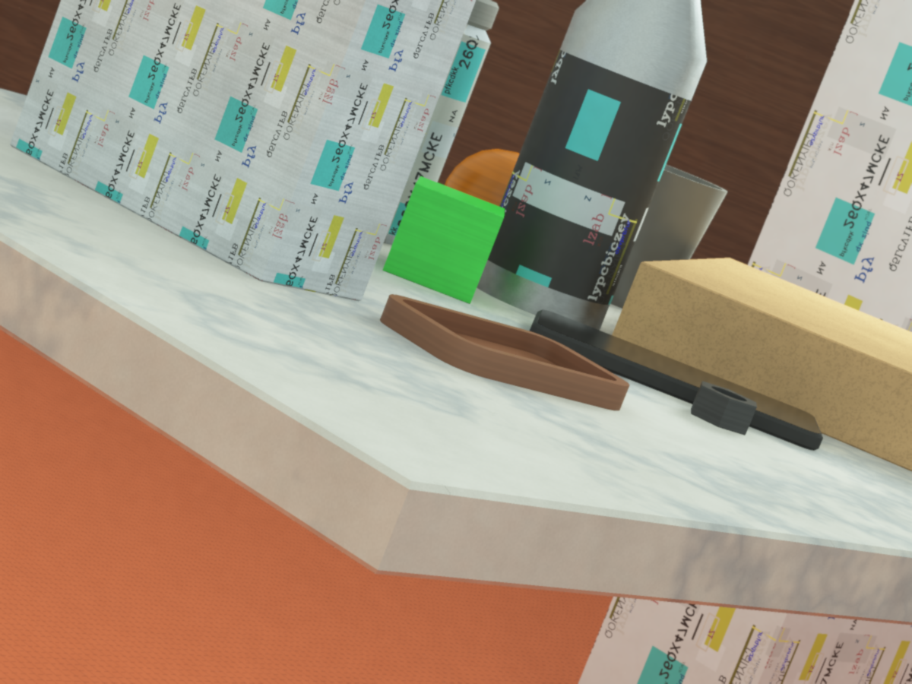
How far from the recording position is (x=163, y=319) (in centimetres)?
81.4

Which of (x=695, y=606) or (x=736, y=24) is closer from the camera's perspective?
(x=695, y=606)

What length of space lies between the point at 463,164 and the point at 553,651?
202.0 cm

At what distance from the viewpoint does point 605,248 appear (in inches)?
46.93

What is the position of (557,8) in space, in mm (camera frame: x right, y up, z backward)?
(172, 564, -4112)

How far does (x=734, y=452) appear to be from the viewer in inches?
39.52

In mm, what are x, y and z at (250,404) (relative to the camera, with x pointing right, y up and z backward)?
(-64, -20, -760)

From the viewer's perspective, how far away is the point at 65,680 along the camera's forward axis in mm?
2441

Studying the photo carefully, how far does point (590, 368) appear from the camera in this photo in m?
1.014

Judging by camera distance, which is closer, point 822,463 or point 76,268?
point 76,268

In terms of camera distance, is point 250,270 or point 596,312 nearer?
point 250,270

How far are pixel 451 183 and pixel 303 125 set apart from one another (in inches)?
13.74

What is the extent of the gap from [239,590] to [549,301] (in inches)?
72.66

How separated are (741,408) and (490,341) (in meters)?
0.118

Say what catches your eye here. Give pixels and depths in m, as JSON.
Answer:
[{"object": "tray", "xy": [501, 364], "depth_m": 0.950}, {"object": "block", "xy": [444, 239], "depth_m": 1.136}]

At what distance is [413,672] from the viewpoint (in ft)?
9.592

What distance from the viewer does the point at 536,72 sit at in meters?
4.127

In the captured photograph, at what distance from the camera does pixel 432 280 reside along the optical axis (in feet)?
3.735
